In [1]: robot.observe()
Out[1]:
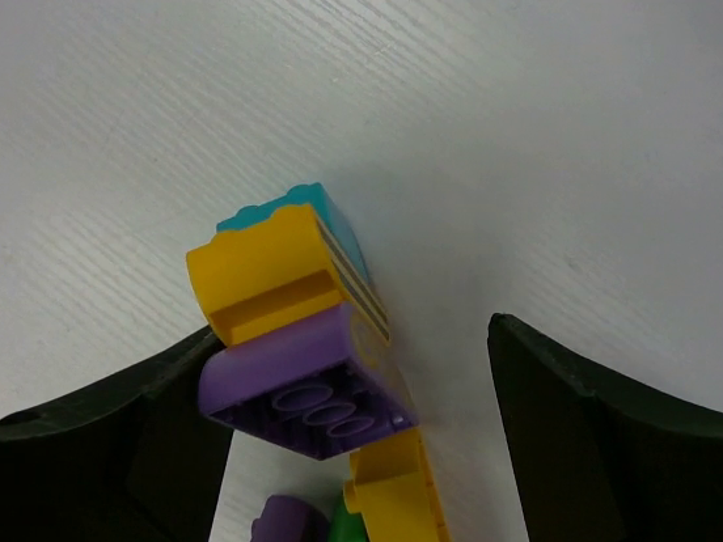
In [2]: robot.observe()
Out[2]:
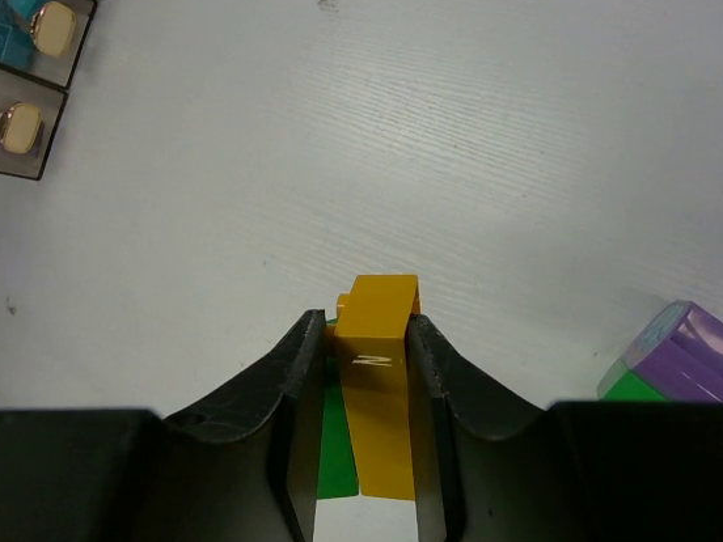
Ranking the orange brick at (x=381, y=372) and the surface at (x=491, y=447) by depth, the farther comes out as the orange brick at (x=381, y=372).
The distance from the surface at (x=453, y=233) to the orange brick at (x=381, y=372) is 169 mm.
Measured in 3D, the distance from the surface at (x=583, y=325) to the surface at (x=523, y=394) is 48 mm.
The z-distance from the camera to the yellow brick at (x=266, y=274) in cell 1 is 111 mm.
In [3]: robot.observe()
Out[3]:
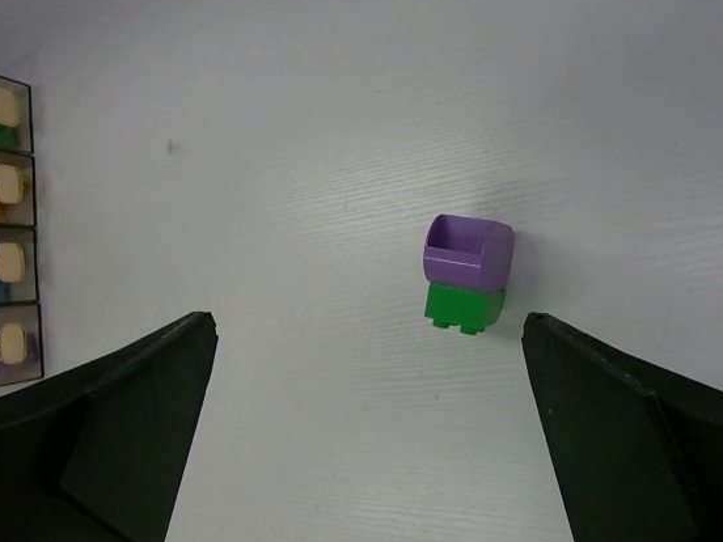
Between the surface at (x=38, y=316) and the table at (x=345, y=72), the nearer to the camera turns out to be the table at (x=345, y=72).
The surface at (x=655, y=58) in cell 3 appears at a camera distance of 269 mm.
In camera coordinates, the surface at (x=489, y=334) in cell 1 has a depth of 156 mm.
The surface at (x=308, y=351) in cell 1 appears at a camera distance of 103 mm.
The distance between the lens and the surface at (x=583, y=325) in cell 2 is 266 mm.
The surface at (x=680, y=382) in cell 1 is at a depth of 163 mm.
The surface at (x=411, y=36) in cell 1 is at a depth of 149 mm.
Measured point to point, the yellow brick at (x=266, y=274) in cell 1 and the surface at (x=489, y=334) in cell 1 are 77 mm apart.
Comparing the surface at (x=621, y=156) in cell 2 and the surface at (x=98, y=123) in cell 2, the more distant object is the surface at (x=98, y=123) in cell 2.
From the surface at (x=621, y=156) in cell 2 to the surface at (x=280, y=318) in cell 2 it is 218 mm.
